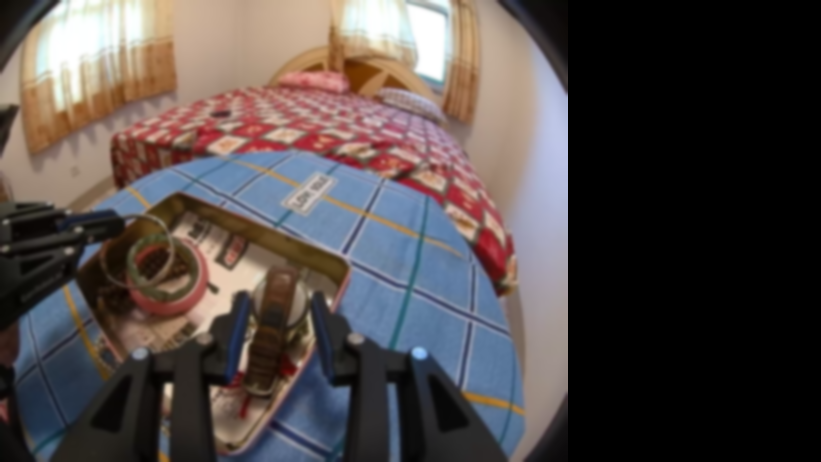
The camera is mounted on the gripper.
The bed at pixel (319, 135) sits four hundred sixty-one millimetres from the camera.
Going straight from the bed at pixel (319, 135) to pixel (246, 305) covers four hundred seventy-one millimetres.
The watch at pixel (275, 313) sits one hundred twelve millimetres from the camera.
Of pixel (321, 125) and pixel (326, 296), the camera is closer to pixel (326, 296).
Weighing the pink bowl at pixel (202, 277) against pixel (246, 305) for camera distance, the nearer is pixel (246, 305).
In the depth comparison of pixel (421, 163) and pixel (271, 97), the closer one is pixel (421, 163).
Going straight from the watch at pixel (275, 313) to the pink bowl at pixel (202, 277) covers ninety-four millimetres.
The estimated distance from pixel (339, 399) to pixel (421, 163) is four hundred eighty-four millimetres.
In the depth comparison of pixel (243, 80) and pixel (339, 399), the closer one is pixel (339, 399).
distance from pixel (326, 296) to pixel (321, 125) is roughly five hundred thirty-eight millimetres
